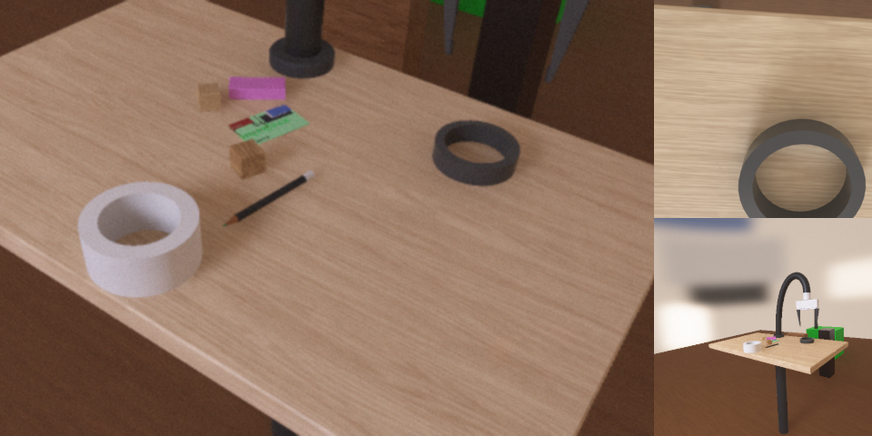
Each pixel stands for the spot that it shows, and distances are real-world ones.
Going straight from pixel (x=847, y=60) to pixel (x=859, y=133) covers sixty millimetres.
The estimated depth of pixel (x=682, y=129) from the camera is two hundred fifty-six millimetres.
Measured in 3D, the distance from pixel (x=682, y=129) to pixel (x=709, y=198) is sixty-six millimetres.
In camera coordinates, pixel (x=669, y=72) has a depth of two hundred forty-two millimetres.
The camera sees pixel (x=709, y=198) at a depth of two hundred seventy-five millimetres.
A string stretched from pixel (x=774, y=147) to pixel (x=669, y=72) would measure ninety-six millimetres.
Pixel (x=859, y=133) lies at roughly two hundred forty-six millimetres from the camera.
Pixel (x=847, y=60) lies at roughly two hundred twenty-eight millimetres from the camera.
